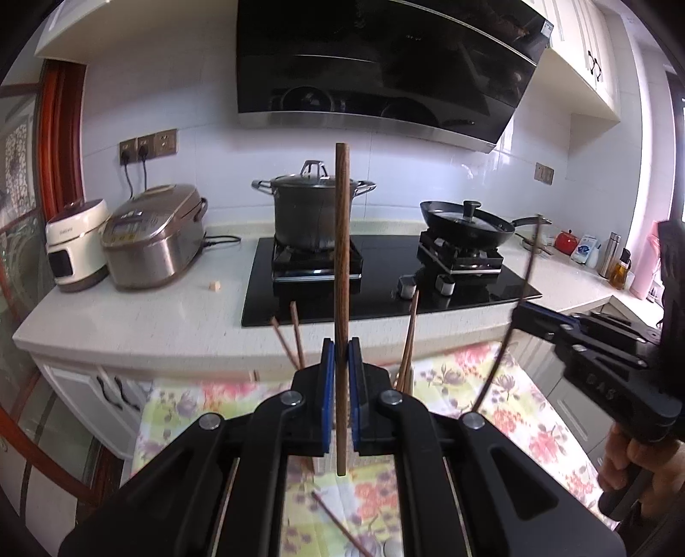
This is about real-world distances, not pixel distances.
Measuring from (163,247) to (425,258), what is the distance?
0.719 meters

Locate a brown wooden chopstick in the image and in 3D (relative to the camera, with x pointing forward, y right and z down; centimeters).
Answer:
[341, 266], at (11.0, 0.0, -0.6)

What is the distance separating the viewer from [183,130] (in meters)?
0.669

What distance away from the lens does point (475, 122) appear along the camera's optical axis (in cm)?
70.4

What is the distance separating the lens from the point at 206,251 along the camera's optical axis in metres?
0.753

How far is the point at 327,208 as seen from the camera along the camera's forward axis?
0.554 m

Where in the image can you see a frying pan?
[469,220]

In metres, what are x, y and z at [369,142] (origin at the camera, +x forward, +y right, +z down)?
(0.831, 0.099, -0.487)

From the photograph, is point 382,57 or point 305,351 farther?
point 382,57

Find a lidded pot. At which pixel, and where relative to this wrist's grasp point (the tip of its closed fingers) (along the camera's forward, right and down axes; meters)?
(314, 211), offset (0.422, -0.056, -0.185)

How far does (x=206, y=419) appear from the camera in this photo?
66 mm

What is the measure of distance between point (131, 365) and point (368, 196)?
2.923ft

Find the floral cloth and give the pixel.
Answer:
[526, 411]

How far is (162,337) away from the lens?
40.9 centimetres

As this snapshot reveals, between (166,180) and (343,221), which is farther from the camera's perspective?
(166,180)

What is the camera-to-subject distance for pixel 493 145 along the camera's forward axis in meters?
0.793

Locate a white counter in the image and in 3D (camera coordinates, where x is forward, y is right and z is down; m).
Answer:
(150, 317), at (0.453, -0.408, 0.075)

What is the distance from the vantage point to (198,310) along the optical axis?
49.3cm

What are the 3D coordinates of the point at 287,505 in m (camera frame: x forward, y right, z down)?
(0.265, -0.074, 0.312)

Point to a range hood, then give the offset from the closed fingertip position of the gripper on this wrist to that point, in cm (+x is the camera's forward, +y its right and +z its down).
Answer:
(385, 59), offset (39.1, 12.0, -63.7)

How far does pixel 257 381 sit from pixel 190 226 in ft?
1.430

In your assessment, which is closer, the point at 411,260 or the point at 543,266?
the point at 411,260

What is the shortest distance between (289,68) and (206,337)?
677 millimetres
